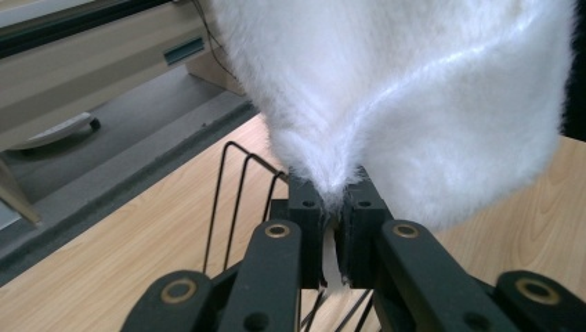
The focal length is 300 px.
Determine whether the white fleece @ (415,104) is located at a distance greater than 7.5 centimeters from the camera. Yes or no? Yes.
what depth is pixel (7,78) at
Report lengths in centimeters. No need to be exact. 98
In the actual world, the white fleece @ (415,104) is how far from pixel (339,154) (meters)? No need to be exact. 0.04
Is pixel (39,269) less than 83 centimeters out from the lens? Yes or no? Yes.
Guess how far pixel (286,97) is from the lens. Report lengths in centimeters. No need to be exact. 10
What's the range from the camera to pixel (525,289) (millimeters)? 55
